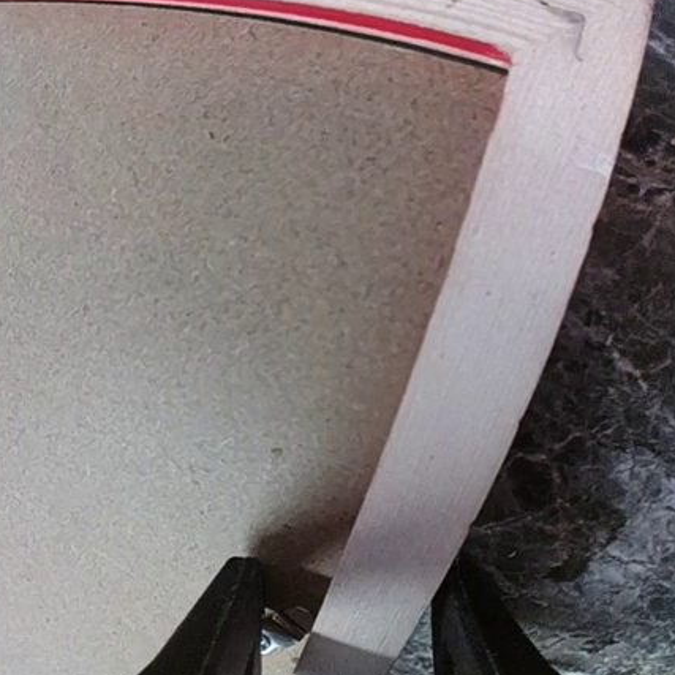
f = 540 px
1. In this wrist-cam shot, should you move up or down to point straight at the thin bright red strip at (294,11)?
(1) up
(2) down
1
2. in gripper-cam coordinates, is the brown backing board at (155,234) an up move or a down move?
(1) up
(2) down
1
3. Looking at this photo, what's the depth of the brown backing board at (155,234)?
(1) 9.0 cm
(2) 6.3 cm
1
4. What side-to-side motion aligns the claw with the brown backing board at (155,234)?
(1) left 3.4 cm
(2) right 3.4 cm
1
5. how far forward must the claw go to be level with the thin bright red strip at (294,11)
2.2 cm
